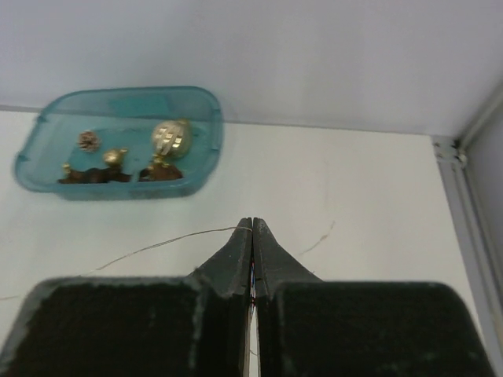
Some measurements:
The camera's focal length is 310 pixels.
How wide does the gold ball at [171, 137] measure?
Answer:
7.5 centimeters.
